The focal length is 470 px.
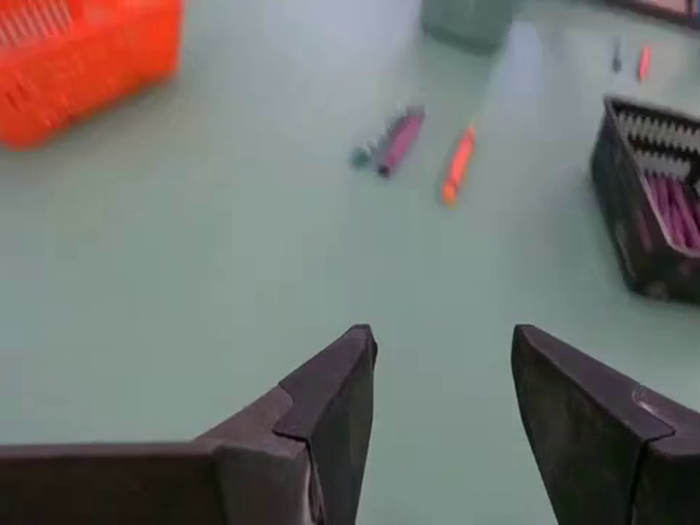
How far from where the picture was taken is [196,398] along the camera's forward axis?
0.184m

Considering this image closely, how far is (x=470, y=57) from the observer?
443 mm

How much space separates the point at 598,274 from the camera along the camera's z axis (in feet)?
0.881

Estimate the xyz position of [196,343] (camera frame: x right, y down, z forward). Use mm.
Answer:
(-62, 33, 200)

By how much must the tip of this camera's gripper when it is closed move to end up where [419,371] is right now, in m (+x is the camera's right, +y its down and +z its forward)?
(0.009, 0.028, 0.097)

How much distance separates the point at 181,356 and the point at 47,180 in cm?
13.1

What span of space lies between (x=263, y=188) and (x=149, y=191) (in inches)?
2.30

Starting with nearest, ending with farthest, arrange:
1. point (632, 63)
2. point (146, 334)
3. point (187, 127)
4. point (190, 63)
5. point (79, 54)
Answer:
point (146, 334) < point (79, 54) < point (187, 127) < point (190, 63) < point (632, 63)

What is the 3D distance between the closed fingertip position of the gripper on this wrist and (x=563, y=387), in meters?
0.035

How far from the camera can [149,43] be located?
31.3 cm

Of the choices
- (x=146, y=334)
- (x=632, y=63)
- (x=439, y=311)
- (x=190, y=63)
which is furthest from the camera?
(x=632, y=63)

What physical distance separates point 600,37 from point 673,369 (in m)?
0.460

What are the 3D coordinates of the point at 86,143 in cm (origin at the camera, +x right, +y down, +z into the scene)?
(-14.6, -6.6, 28.0)

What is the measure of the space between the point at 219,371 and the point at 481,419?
0.109 m

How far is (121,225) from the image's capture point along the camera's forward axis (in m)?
0.240

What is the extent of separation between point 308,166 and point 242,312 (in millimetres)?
118

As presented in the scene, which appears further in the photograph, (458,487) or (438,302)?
(438,302)

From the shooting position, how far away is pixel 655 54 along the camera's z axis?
52.4cm

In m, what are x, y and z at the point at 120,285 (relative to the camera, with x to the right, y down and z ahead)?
(-0.099, 0.010, 0.216)

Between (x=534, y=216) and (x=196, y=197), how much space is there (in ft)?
0.673

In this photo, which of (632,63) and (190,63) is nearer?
(190,63)

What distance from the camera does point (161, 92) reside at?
12.94 inches

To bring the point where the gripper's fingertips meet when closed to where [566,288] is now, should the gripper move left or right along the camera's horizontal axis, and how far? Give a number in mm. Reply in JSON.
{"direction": "right", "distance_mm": 101}

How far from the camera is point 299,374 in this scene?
0.082 m

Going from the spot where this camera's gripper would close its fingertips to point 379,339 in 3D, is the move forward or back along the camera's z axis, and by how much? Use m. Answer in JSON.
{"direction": "forward", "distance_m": 0.107}

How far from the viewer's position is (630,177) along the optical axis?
10.69 inches

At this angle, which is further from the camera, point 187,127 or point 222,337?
point 187,127
